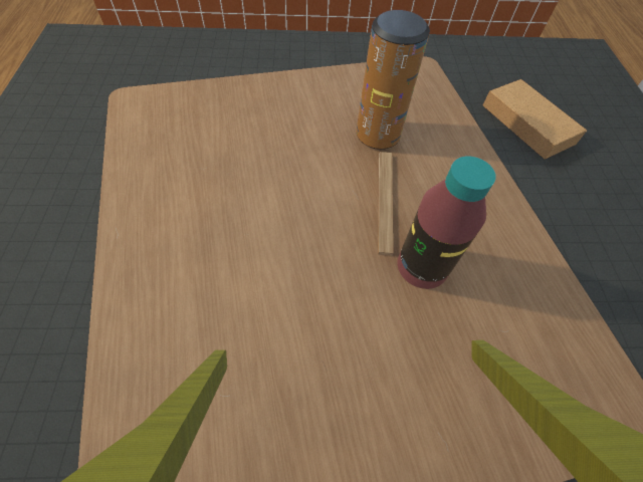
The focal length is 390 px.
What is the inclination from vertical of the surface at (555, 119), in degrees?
90 deg
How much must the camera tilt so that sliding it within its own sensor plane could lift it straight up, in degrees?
57 deg
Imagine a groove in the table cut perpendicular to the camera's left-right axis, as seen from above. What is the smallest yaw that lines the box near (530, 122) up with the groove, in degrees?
33 deg
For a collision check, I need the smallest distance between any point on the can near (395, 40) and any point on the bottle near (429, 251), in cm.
12.8 centimetres
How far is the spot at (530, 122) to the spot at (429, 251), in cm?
26.6 centimetres
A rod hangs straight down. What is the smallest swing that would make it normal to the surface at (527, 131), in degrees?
89 deg
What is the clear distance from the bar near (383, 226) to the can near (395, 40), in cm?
0.5 centimetres
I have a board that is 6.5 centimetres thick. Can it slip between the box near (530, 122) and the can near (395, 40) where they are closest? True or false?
true
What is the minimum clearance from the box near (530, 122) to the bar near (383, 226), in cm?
16.2 centimetres
